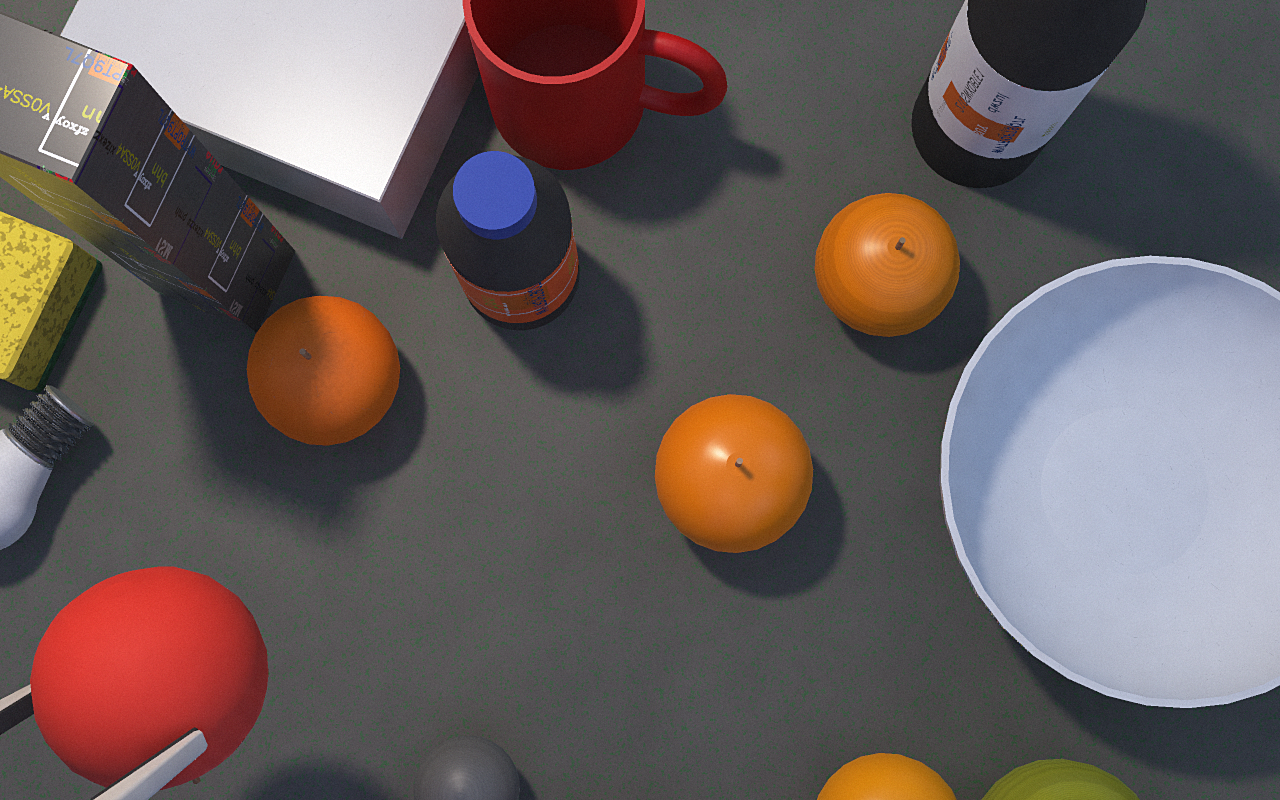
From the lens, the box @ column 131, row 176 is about 0.47 meters away.
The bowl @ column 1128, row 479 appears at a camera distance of 0.63 meters.
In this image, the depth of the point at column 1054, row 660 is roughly 0.56 meters.
